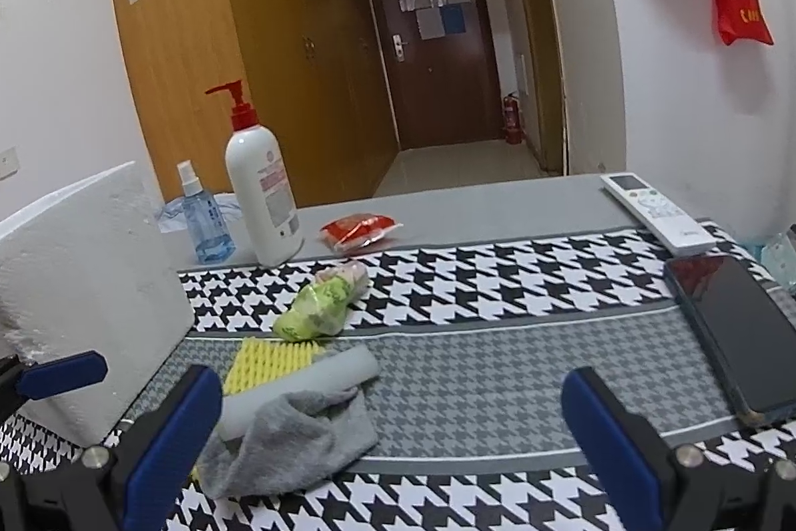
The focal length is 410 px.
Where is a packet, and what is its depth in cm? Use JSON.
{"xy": [321, 308], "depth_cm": 28.5}
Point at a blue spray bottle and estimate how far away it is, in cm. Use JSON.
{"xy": [204, 218], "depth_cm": 45.6}
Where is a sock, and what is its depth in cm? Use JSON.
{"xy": [291, 438], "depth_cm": 18.2}
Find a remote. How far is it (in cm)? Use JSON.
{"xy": [658, 211], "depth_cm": 32.8}
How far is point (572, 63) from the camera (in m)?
1.542
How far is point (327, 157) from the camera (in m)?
2.089
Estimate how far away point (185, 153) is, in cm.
151.9
